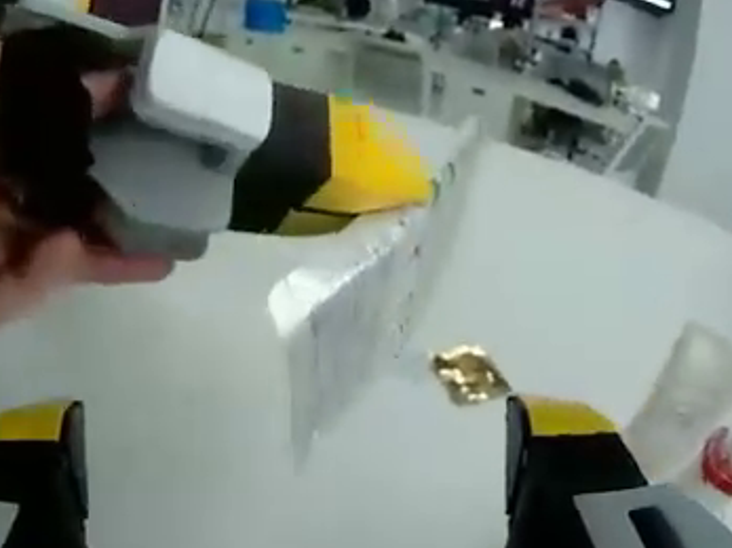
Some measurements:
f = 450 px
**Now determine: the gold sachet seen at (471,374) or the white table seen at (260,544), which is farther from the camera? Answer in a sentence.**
Of the gold sachet seen at (471,374) and the white table seen at (260,544), the one farther from the camera is the gold sachet.

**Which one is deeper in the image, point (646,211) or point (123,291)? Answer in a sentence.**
Measured from the camera, the farther of point (123,291) and point (646,211) is point (646,211).

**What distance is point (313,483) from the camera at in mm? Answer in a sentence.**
Looking through the camera, point (313,483) is about 278mm away.

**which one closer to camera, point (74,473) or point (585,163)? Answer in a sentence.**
Depth-wise, of point (74,473) and point (585,163), the nearer is point (74,473).

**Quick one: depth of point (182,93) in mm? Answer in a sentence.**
Point (182,93) sits 80mm from the camera.

